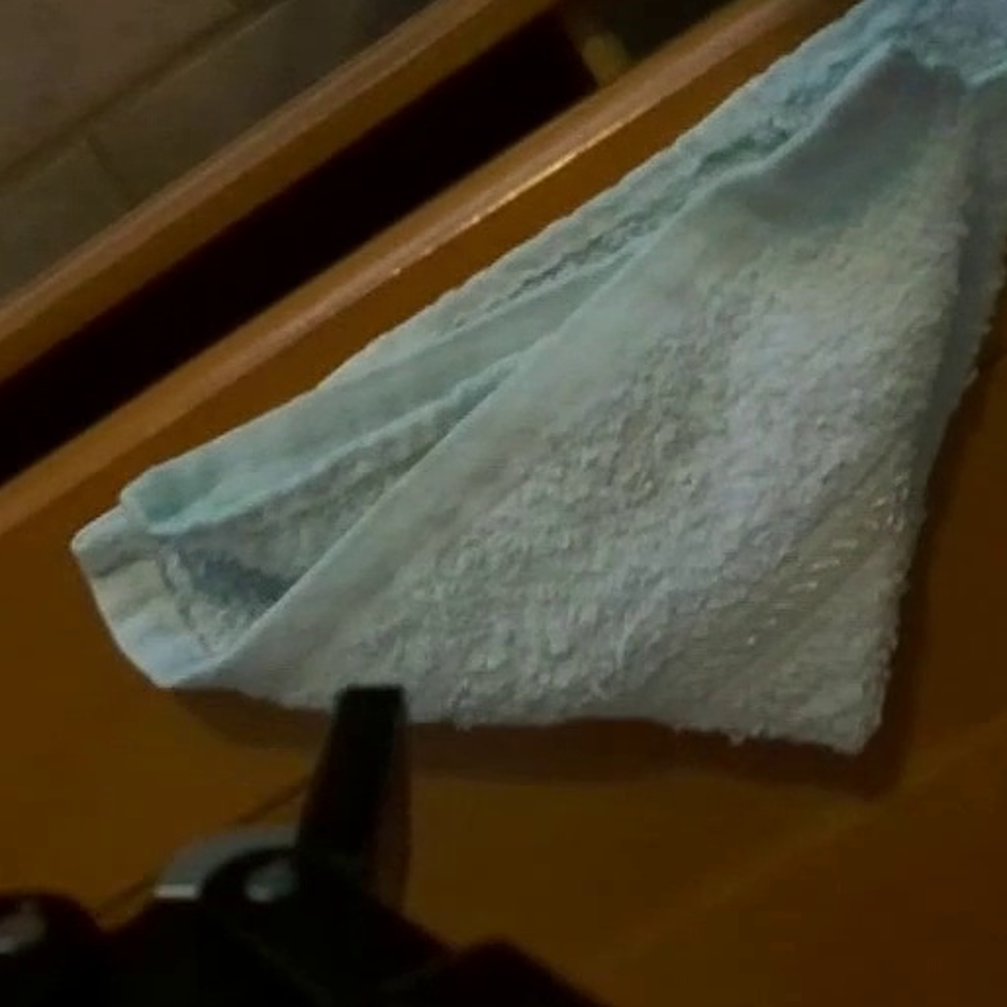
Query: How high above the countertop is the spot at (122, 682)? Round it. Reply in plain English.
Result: It's 0 centimeters up.
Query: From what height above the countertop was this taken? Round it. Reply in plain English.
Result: It's 29 centimeters up.
